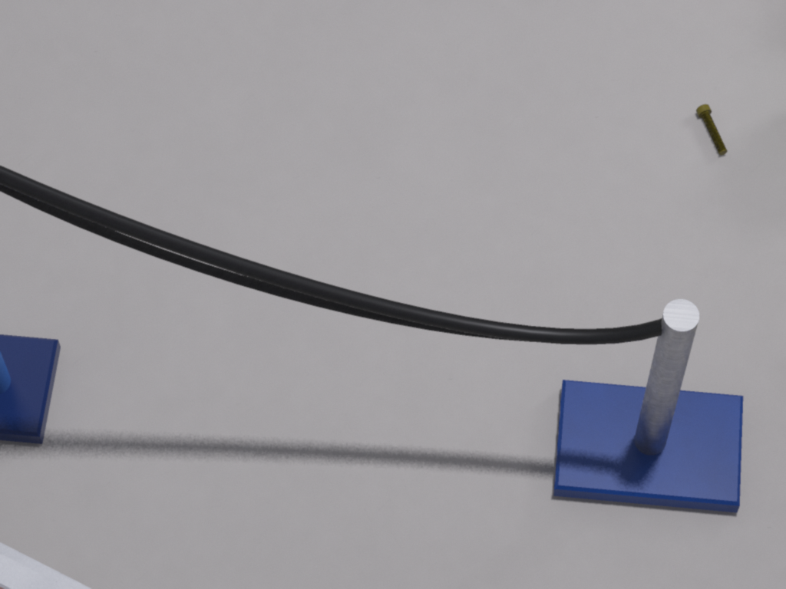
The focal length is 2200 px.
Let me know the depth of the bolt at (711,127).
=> 1.43 metres.
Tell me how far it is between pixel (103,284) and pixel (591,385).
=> 0.31 metres.
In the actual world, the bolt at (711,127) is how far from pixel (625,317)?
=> 0.15 metres.
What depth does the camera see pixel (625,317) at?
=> 1.38 metres.
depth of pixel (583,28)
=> 1.48 metres.
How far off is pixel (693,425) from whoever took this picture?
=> 1.33 metres.
